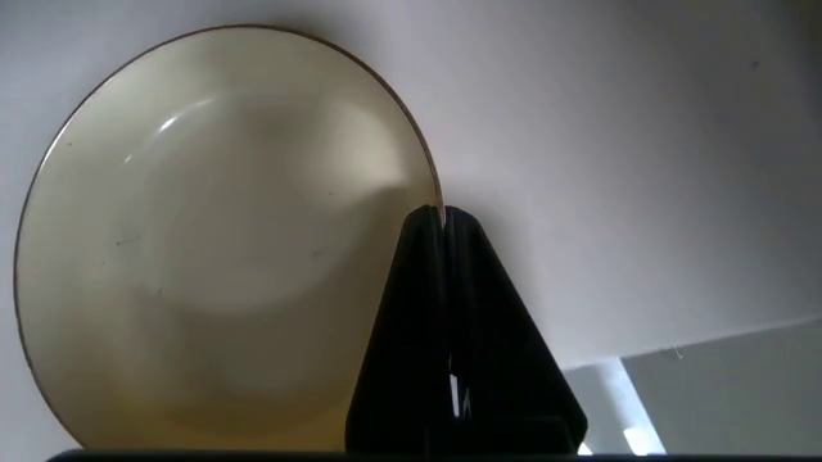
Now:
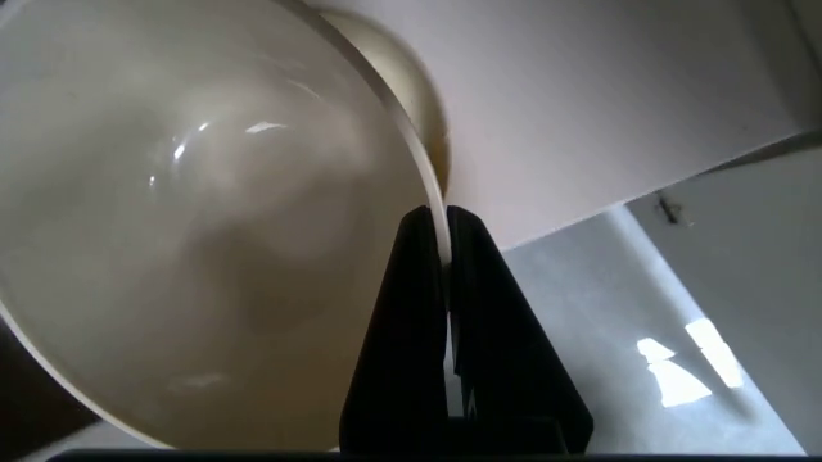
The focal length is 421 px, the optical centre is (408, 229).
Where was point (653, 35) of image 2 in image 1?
[713, 140]
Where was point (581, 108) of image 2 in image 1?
[613, 209]
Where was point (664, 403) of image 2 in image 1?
out of view
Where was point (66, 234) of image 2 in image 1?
out of view
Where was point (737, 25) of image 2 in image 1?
[816, 151]
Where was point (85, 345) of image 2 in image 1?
out of view
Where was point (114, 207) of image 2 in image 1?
out of view
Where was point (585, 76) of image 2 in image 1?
[624, 171]
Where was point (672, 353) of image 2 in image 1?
out of view
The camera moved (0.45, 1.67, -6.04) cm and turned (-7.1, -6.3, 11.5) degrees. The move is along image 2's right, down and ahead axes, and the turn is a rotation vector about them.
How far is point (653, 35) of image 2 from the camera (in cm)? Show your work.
Same point in image 1: (713, 140)
Lens distortion: small
With the camera's turn undone = (713, 140) rotated by (7.1, 6.3, -11.5) degrees = (773, -1)
Disparity in x = 773 - 653 = 120 px
Pixels from centre = 773 - 408 = 365 px
Depth = (focal length * move right - pixels from centre * move ahead) / disparity = (421 * 0.45 - 365 * (-6.04)) / 120 = (189.45 - (-2204.6)) / 120 = 2394.05 / 120 = 20.0 cm
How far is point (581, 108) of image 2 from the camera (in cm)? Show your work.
Same point in image 1: (613, 209)
Lens distortion: small
With the camera's turn undone = (613, 209) rotated by (7.1, 6.3, -11.5) degrees = (664, 104)
Disparity in x = 664 - 581 = 83 px
Pixels from centre = 664 - 408 = 256 px
Depth = (focal length * move right - pixels from centre * move ahead) / disparity = (421 * 0.45 - 256 * (-6.04)) / 83 = (189.45 - (-1546.24)) / 83 = 1735.69 / 83 = 20.9 cm
